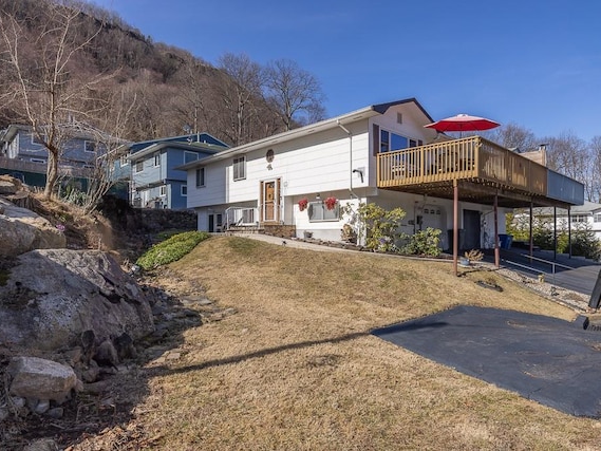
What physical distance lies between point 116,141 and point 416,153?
31.3 feet

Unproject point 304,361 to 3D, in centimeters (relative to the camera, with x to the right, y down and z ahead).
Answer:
(5, 153, 426)

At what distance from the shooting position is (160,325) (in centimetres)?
551

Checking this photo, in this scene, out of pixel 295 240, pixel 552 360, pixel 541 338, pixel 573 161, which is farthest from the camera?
pixel 573 161

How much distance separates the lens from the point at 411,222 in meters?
15.3

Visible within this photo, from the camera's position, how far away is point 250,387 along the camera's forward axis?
3593 mm

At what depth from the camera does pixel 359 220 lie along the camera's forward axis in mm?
13884

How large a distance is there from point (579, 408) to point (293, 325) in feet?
11.4

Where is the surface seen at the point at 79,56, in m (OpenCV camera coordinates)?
(-6.40, -4.92, 11.27)

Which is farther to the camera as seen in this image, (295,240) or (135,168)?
(135,168)

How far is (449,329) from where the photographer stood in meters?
5.95

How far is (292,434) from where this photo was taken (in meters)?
2.82

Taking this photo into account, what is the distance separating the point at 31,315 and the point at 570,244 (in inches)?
888

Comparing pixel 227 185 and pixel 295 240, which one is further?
pixel 227 185

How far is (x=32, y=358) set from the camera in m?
3.22

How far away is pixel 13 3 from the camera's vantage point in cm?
1255

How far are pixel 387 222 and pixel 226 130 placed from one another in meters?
29.7

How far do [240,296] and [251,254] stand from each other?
3236 millimetres

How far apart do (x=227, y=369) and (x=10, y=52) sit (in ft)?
30.8

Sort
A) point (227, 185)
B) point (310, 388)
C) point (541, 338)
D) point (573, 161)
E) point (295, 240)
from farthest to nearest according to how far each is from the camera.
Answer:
point (573, 161), point (227, 185), point (295, 240), point (541, 338), point (310, 388)

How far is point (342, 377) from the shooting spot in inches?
153

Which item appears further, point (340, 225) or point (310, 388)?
point (340, 225)

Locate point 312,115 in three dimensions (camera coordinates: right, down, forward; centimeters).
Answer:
(127, -1171, 4042)
